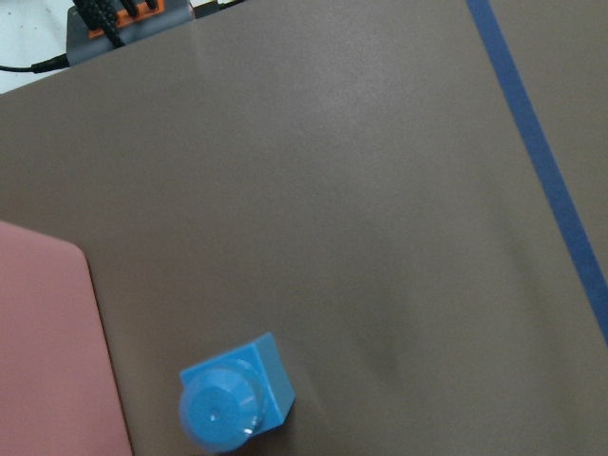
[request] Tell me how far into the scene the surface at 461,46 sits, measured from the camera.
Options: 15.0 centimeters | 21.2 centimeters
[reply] 21.2 centimeters
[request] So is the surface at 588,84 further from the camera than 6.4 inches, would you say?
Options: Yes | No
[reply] Yes
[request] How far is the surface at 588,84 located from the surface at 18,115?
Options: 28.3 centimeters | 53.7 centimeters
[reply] 28.3 centimeters
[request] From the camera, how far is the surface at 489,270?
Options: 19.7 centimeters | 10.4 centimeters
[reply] 19.7 centimeters
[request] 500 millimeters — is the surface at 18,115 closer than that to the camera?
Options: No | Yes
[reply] Yes
